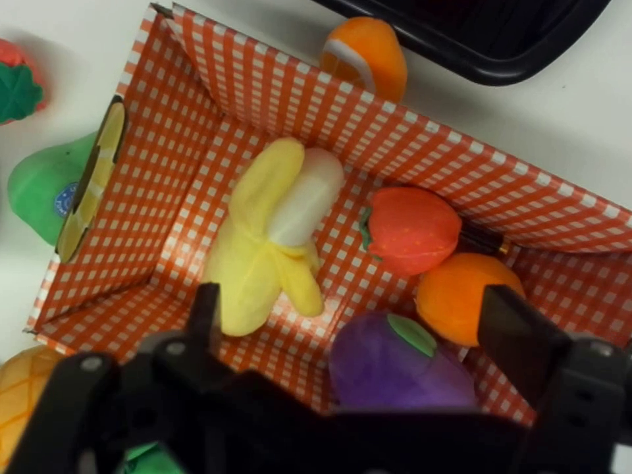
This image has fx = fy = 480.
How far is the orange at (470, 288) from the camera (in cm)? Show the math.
Real size ≈ 5.2 cm
Edges: (433, 328), (497, 260)
Size in pixels = √((497 − 433)² + (328 − 260)²) = 93 px
Depth = focal length × real size ÷ size in pixels = 480 × 5.2 ÷ 93 = 26.8 cm
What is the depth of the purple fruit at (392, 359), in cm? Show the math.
Real size ≈ 7.0 cm
Edges: (329, 361), (456, 359)
Size in pixels = √((456 − 329)² + (361 − 359)²) = 127 px
Depth = focal length × real size ÷ size in pixels = 480 × 7.0 ÷ 127 = 26.5 cm
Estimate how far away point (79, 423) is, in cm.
9.0
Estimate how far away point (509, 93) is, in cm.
30.2
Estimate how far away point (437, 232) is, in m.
0.259
